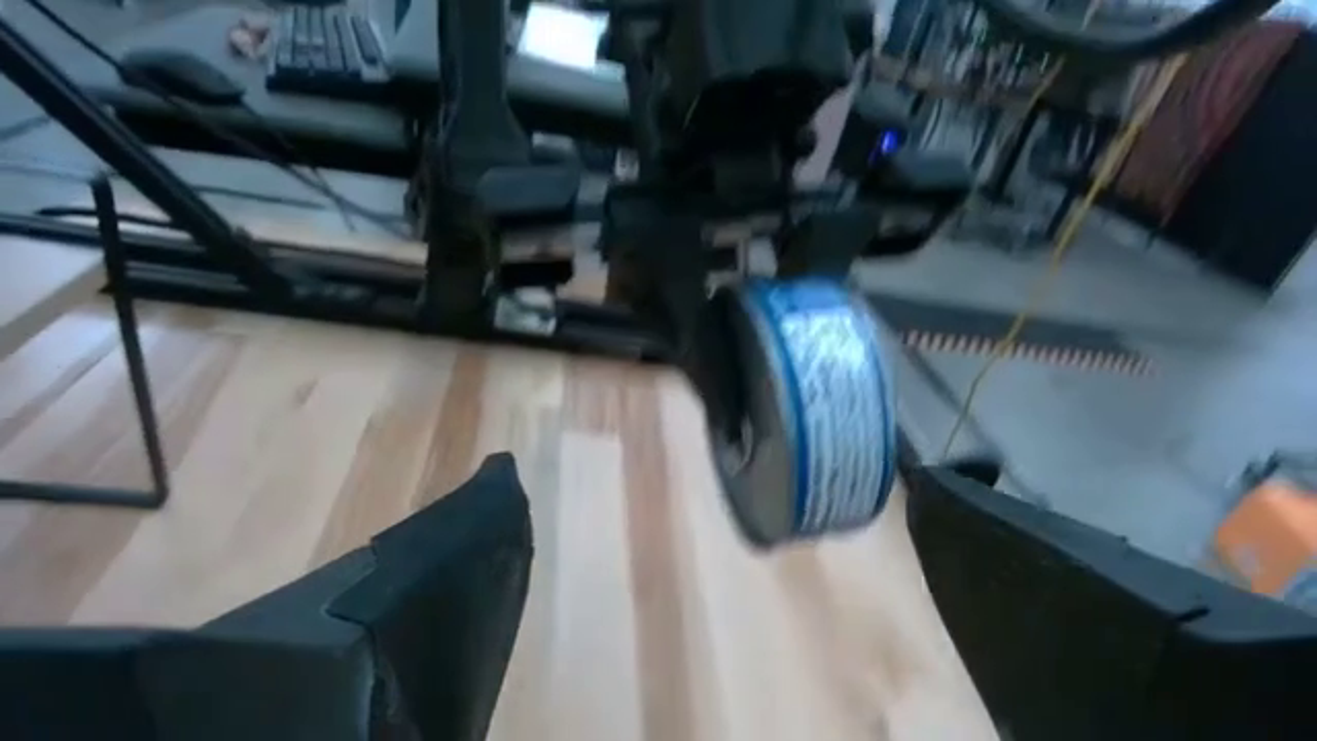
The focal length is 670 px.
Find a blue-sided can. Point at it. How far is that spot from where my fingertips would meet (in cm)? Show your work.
Where the fingertips would meet: at (733, 488), depth ~ 10.9 cm
Blue-sided can: at (807, 472), depth ~ 17.7 cm
Ahead = object depth - fingertip depth = 17.7 - 10.9 = 6.8 cm
Right of the fingertips ~ 2.6 cm
Down from the fingertips ~ 0.7 cm
Straight-line distance = sqrt(ahead**2 + right**2 + down**2) = sqrt(6.8**2 + 2.6**2 + 0.7**2) = 7.3 cm
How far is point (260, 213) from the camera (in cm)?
68.2
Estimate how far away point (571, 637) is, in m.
0.350
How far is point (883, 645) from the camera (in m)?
0.392
